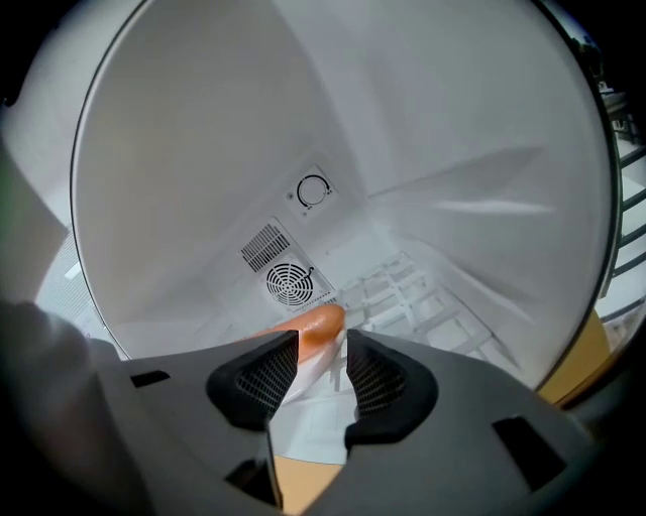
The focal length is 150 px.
point [450, 315] or point [315, 248] nearer camera: Point [450, 315].
point [330, 220] distance from lens: 21.0 cm.
distance from point [437, 341] to point [330, 220]: 18.1 cm.
camera range to point [437, 341]: 7.5 cm.
point [369, 334] vs point [266, 158] farther: Point [266, 158].
spatial distance point [266, 158] to point [315, 248]: 14.7 cm.
